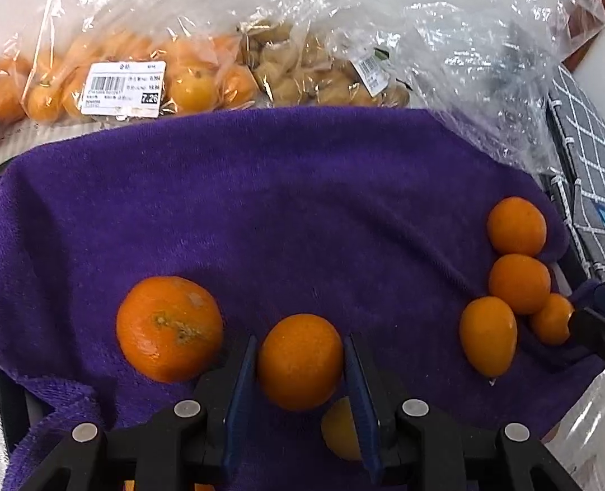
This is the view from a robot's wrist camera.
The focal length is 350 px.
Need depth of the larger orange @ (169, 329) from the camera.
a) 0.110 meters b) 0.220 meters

a

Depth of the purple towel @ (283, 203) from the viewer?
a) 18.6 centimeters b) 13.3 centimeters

a

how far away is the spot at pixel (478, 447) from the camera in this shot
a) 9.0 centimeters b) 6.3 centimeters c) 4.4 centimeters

b

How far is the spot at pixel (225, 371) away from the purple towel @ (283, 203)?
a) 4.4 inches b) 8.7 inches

a

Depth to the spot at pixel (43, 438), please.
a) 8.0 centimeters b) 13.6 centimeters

a

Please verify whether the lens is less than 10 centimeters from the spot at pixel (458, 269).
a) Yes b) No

b

